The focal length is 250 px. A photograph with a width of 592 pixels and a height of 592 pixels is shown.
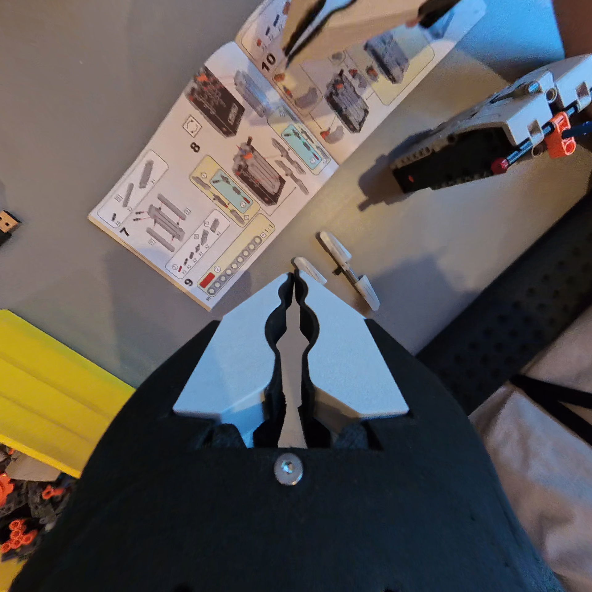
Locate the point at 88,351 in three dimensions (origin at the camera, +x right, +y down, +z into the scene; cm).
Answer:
(-19.4, 5.2, 23.3)

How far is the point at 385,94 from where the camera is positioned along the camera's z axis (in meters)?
0.217

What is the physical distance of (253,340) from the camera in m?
0.087

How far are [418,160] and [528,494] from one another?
35.6 cm

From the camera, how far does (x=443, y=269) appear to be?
27.2cm

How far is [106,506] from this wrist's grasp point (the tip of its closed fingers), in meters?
0.124

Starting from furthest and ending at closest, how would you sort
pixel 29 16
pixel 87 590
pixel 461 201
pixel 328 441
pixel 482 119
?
pixel 328 441
pixel 461 201
pixel 29 16
pixel 482 119
pixel 87 590

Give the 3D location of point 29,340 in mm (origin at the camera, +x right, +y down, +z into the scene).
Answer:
(-219, 36, 204)

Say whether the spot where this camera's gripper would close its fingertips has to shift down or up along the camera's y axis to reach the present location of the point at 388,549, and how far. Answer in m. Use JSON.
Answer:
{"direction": "down", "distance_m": 0.056}

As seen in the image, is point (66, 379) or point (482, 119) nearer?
point (482, 119)

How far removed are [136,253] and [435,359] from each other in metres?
0.321

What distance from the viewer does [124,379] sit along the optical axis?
0.244m

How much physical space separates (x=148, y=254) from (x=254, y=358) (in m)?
0.192

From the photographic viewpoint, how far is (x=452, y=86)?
22.9 centimetres

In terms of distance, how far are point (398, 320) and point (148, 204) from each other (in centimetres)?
27.0

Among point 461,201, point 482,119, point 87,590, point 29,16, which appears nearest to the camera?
point 87,590

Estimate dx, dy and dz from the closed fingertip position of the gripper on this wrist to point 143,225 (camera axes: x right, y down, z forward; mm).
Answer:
(-131, -46, 62)

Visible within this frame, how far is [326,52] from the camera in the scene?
13.2 cm

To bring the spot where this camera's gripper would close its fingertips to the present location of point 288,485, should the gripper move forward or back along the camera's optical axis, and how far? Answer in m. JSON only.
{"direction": "back", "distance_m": 0.104}

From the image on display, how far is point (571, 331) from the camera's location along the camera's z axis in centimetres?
29.5

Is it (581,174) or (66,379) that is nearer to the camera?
(66,379)

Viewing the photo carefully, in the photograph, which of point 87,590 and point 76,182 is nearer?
point 87,590

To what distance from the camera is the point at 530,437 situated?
277 mm

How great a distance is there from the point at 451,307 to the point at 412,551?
29.3 centimetres

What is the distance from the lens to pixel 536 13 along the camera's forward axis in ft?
0.740

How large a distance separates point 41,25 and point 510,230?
1.458 ft

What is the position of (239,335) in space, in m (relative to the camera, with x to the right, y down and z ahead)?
(-0.020, 0.014, 0.089)
